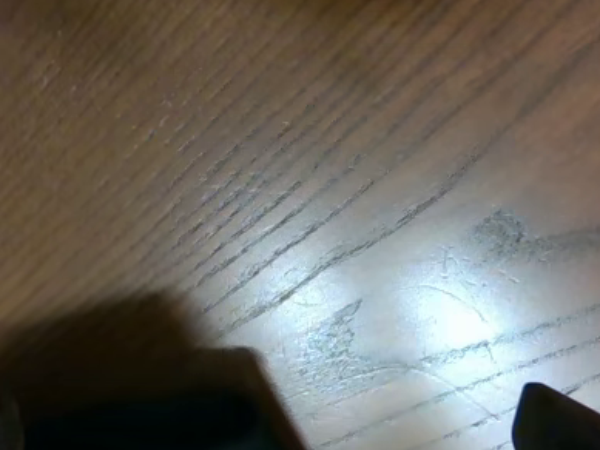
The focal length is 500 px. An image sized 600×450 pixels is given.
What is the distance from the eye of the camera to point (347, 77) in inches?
6.00

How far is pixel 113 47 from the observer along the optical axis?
0.150m

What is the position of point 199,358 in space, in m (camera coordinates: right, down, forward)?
(-0.040, 0.053, 0.194)

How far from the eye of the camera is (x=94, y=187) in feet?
0.550

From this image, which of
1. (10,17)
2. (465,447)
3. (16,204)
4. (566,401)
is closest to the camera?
(566,401)

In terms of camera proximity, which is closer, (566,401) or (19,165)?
(566,401)

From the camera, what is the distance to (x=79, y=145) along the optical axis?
16.2 centimetres

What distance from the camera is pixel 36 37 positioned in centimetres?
15.0

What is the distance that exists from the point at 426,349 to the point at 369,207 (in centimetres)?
6.1

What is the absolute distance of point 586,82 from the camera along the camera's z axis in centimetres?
15.1

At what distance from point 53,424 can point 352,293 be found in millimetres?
145

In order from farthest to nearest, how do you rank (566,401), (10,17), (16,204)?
(16,204)
(10,17)
(566,401)

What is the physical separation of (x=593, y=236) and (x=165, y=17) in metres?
0.151

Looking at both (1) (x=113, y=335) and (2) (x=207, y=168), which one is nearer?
(2) (x=207, y=168)

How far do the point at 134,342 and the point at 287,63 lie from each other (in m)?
0.120

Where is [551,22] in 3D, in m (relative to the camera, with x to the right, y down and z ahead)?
(0.069, -0.056, 0.145)

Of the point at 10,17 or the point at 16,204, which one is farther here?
the point at 16,204

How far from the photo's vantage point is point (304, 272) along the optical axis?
17.8cm

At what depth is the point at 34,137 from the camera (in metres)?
0.162

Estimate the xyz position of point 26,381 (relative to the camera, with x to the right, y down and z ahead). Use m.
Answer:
(-0.116, 0.067, 0.202)

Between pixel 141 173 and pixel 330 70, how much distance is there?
0.229 feet

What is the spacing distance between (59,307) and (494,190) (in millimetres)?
163

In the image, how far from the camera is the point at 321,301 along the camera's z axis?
182 mm
